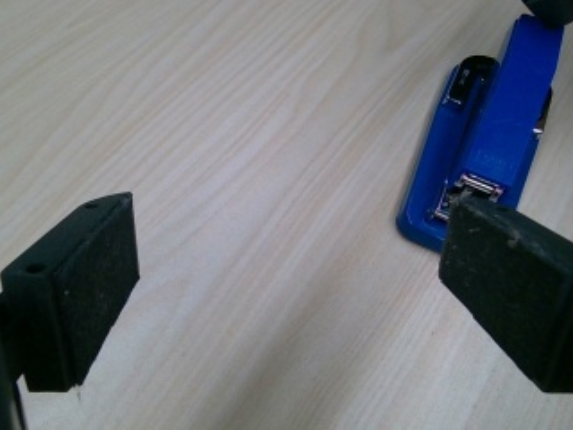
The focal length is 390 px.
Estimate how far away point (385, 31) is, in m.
0.270
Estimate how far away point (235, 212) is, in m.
0.202
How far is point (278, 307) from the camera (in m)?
0.179
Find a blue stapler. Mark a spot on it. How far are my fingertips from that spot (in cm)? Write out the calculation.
Where the fingertips would meet: pixel (298, 222), depth: about 11.2 cm
Blue stapler: pixel (491, 113), depth: about 18.1 cm
Forward = object depth - fingertip depth = 18.1 - 11.2 = 6.9 cm
Right of the fingertips: about 9.7 cm
Down from the fingertips: about -5.0 cm
Straight-line distance = sqrt(forward^2 + right^2 + down^2) = sqrt(6.9^2 + 9.7^2 + (-5.0)^2) = 12.9 cm
